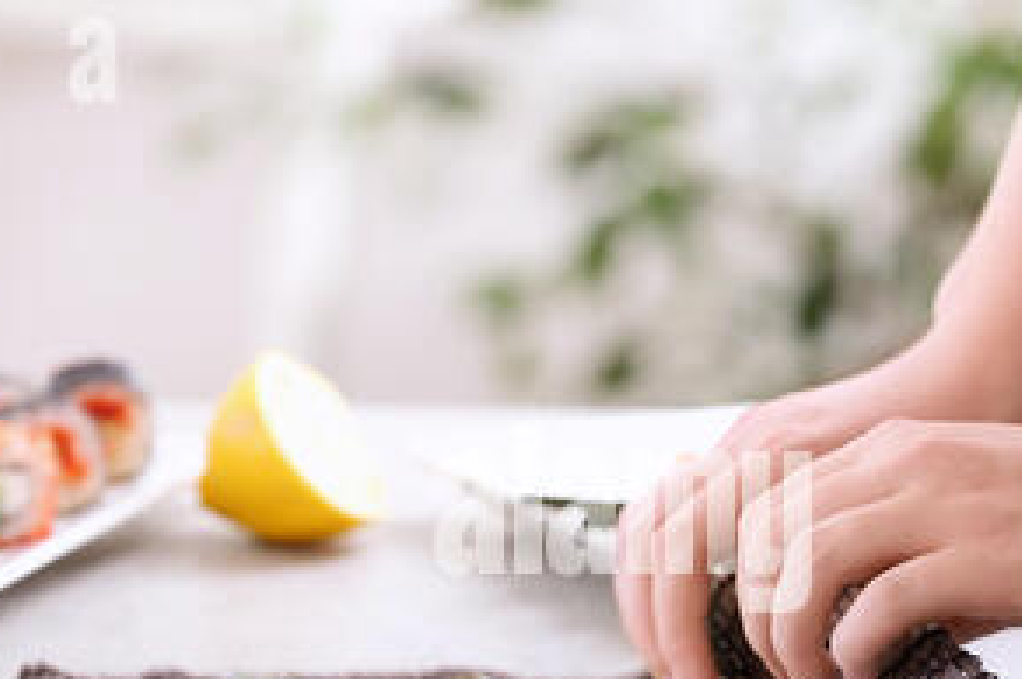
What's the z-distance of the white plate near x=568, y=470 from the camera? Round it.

45 inches.

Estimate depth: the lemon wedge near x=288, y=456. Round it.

46 inches.

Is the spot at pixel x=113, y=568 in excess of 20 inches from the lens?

Yes.

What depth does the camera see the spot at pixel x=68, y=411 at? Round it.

48 inches.

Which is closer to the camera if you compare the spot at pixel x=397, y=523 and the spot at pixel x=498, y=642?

The spot at pixel x=498, y=642.

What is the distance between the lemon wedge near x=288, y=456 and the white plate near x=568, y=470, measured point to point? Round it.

4 inches.

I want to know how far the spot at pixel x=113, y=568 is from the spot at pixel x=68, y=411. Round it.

3 inches.

